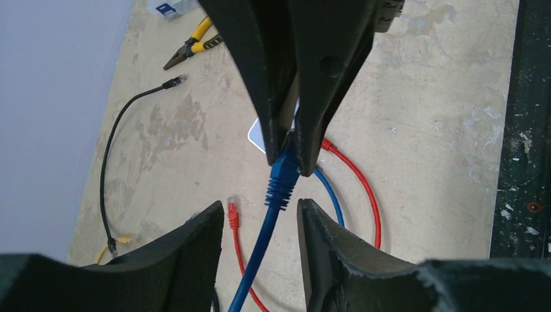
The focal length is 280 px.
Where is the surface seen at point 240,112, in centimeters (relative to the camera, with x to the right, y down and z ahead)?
(-5.9, -6.8, 41.6)

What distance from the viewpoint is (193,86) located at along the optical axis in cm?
47.9

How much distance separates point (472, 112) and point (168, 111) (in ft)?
1.484

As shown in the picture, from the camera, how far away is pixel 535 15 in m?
0.261

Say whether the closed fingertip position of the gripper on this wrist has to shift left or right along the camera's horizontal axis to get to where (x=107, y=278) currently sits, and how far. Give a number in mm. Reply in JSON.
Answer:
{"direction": "left", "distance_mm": 19}

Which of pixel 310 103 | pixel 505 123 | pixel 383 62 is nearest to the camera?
pixel 310 103

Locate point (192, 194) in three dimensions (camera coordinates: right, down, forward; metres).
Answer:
(-0.136, 0.056, 0.434)

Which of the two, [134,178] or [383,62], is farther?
[134,178]

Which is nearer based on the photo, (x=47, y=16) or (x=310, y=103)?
(x=310, y=103)

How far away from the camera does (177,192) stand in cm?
45.1

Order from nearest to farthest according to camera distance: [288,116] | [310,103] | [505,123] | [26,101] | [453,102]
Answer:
[310,103], [288,116], [505,123], [453,102], [26,101]

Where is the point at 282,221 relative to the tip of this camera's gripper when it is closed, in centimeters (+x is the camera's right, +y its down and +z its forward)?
(1.2, 5.5, 20.0)

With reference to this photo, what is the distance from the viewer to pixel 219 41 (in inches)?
18.14

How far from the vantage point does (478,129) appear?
266 millimetres

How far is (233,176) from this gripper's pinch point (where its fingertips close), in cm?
25.8

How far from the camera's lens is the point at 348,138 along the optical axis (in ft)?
1.074

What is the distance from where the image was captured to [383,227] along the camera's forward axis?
0.292 meters

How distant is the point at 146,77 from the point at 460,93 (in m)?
0.536

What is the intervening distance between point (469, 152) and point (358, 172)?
0.106 meters

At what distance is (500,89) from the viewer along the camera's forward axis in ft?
0.861

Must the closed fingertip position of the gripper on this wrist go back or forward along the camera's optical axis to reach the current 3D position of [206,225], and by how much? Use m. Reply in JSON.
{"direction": "back", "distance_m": 0.041}

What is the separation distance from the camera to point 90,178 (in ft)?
1.943

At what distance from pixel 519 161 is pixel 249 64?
0.272 m

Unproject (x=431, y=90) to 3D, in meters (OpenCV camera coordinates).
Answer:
(0.160, -0.072, 0.293)

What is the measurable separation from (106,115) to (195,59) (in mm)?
273

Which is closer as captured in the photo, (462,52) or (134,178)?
(462,52)

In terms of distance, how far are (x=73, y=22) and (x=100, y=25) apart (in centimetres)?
5.2
